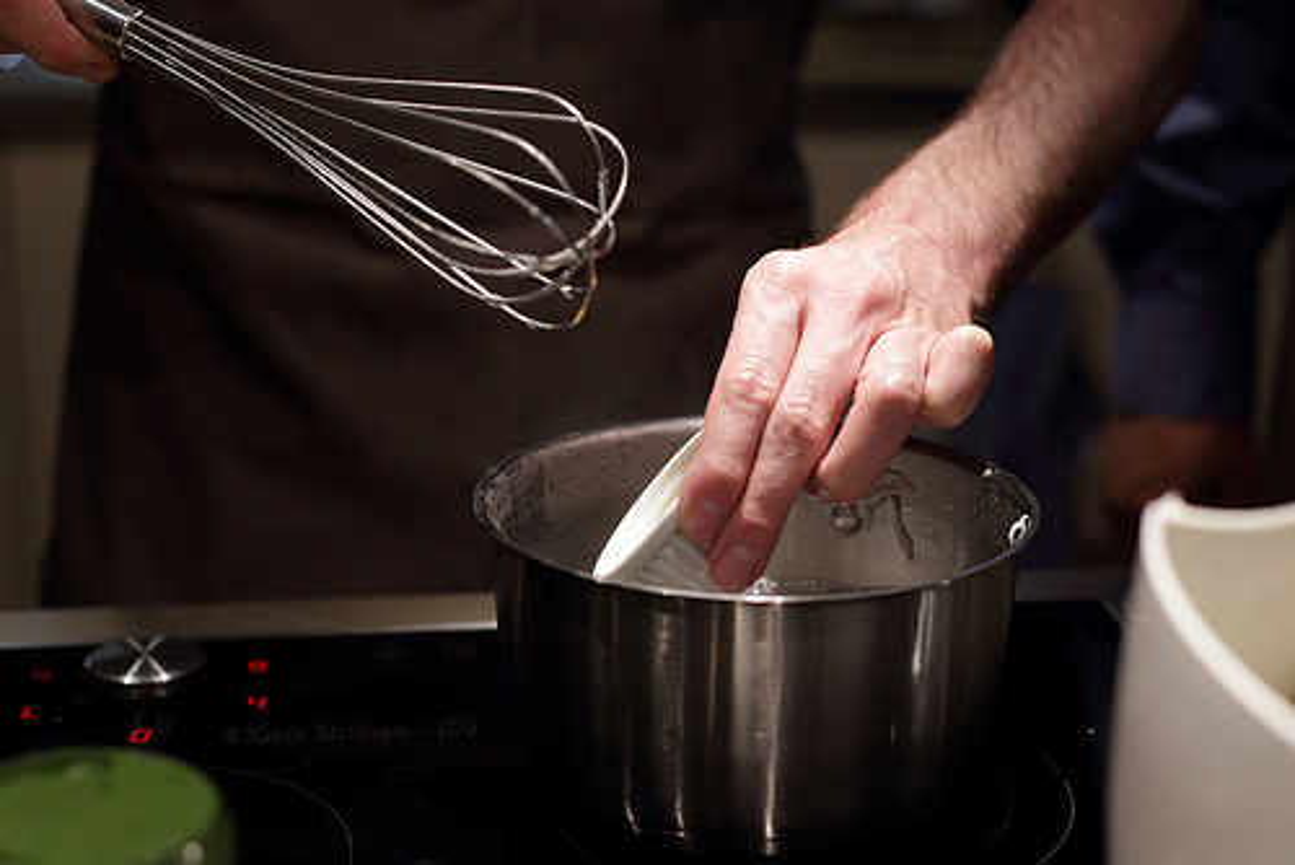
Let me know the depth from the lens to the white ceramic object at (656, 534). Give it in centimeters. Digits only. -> 72.1
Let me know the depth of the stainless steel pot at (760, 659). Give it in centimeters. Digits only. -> 64.2
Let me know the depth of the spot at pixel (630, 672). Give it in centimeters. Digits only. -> 65.6
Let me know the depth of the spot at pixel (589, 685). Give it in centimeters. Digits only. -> 66.8
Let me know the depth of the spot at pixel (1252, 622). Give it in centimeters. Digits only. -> 64.6
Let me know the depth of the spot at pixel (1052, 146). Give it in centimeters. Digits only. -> 96.9
